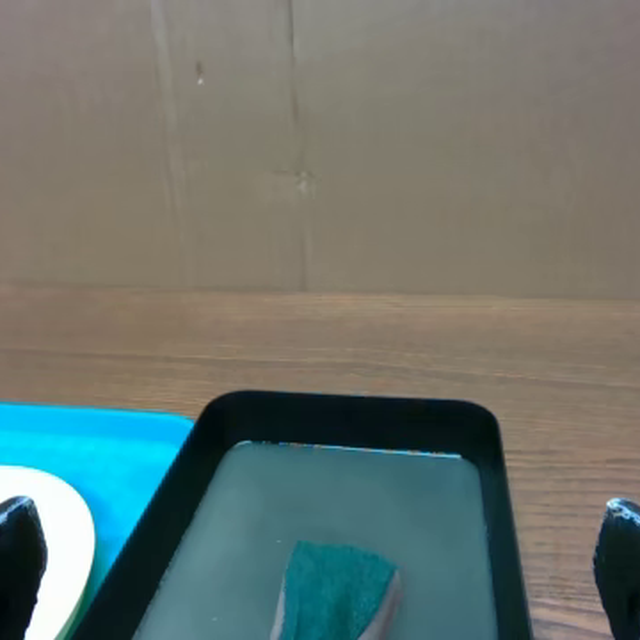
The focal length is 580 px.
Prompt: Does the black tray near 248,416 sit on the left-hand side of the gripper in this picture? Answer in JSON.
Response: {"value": true}

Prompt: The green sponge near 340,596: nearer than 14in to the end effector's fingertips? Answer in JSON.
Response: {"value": true}

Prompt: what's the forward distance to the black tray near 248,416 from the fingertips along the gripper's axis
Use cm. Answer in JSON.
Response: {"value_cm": 25.7}

